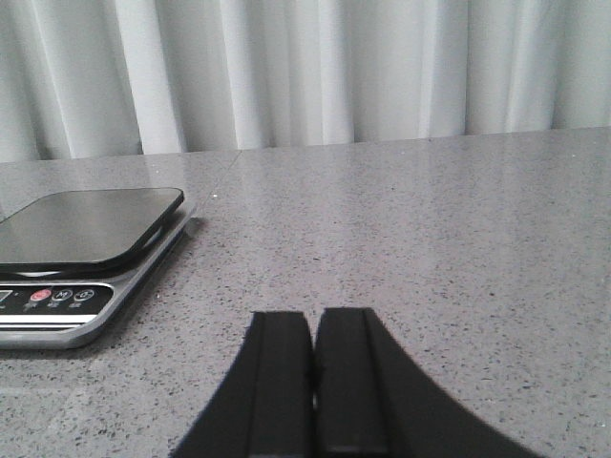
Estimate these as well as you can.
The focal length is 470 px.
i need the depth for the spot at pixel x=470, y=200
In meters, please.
0.452 meters.
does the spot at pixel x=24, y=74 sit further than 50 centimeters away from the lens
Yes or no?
Yes.
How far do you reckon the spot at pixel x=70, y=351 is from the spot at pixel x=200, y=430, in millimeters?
253 millimeters.
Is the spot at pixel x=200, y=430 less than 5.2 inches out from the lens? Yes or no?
Yes.
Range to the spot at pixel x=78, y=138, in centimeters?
72.3 centimeters.
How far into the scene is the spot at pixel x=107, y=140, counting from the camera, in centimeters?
74.0 centimeters.
